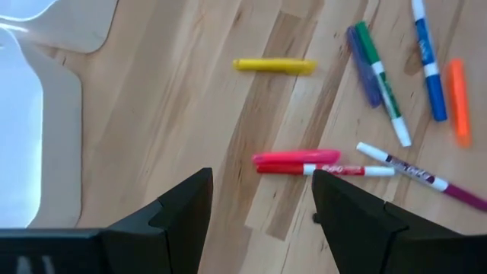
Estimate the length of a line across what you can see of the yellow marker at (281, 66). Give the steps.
True span ≈ 8.7 cm
Edges: (233, 66), (316, 66)
Span in the image = 316 - 233 = 83 px
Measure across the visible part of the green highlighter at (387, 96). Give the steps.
True span ≈ 13.7 cm
Edges: (359, 22), (407, 146)
Span in the image = √((407 - 359)² + (146 - 22)²) = 133 px
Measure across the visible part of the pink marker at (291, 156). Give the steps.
True span ≈ 8.6 cm
Edges: (252, 157), (339, 156)
Span in the image = √((339 - 252)² + (157 - 156)²) = 87 px
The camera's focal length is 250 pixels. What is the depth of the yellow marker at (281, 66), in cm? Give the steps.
Depth = focal length × true span / span in the image = 250 × 8.7 / 83 = 26.2 cm
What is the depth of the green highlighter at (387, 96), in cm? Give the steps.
Depth = focal length × true span / span in the image = 250 × 13.7 / 133 = 25.8 cm
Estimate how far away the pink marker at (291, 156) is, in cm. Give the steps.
Depth = focal length × true span / span in the image = 250 × 8.6 / 87 = 24.7 cm
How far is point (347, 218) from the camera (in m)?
0.079
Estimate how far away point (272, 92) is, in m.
0.262
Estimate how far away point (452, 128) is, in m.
0.249
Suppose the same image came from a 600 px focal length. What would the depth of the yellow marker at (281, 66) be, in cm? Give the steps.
Depth = focal length × true span / span in the image = 600 × 8.7 / 83 = 62.9 cm
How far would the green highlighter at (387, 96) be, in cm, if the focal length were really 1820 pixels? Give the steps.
Depth = focal length × true span / span in the image = 1820 × 13.7 / 133 = 187.5 cm
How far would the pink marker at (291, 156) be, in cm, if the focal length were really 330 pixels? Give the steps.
Depth = focal length × true span / span in the image = 330 × 8.6 / 87 = 32.6 cm
